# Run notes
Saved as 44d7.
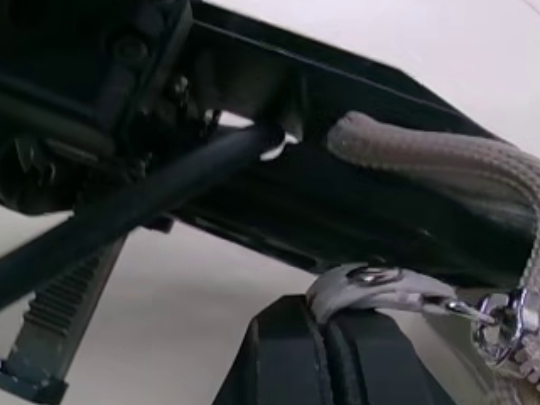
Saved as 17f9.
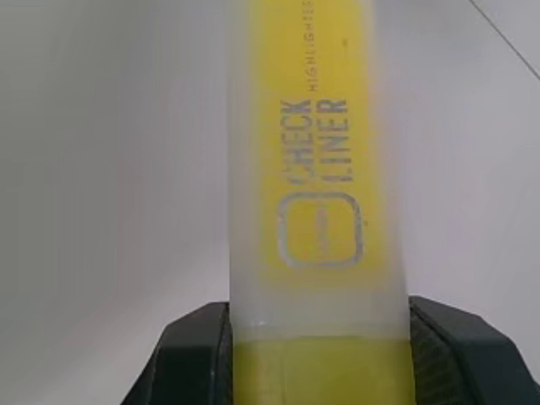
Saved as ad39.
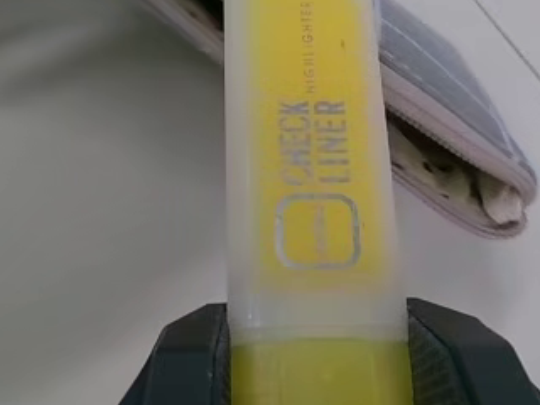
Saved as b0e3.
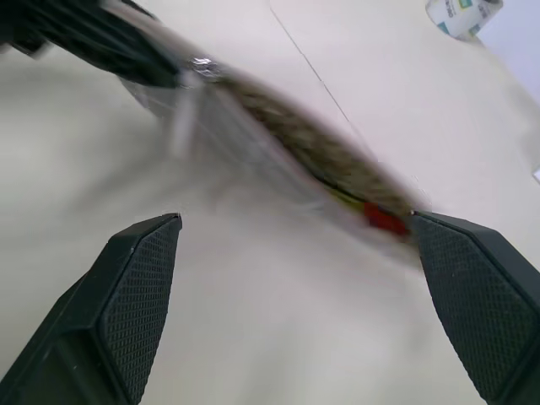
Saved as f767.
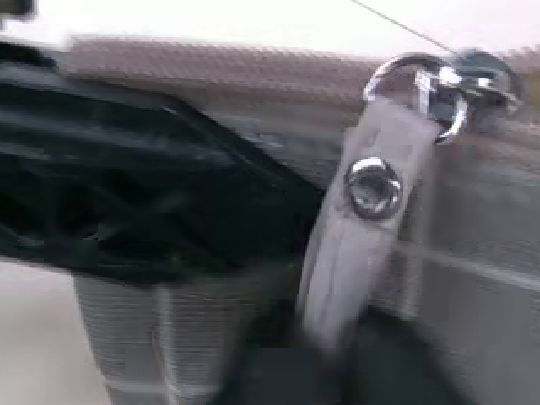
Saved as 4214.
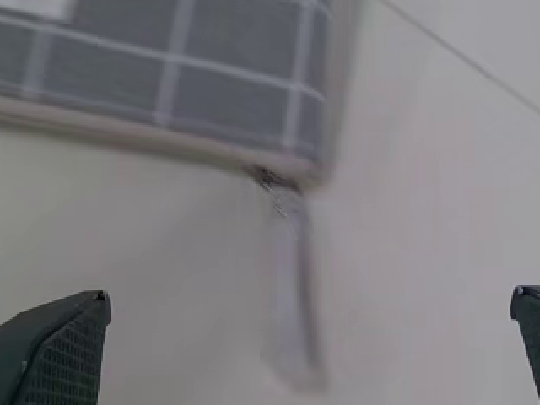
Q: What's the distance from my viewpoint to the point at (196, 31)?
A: I'd estimate 21.9cm.
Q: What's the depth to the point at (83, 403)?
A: It's about 8.6cm away.
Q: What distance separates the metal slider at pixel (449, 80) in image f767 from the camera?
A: I'd say 8.4cm.
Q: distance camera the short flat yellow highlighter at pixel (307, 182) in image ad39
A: Somewhere near 9.8cm.
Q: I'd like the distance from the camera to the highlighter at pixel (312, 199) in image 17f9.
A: Estimated at 9.5cm.
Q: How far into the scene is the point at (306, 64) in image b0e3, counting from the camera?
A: I'd estimate 35.0cm.
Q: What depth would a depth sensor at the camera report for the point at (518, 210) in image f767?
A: Looks like 8.7cm.
